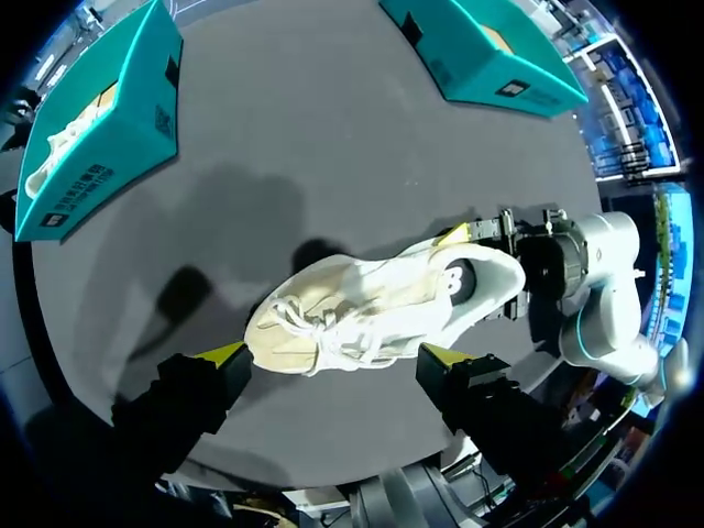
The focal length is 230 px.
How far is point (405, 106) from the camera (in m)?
0.27
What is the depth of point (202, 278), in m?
0.25
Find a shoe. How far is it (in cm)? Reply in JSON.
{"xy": [348, 314], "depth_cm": 18.7}
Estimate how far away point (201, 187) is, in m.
0.24
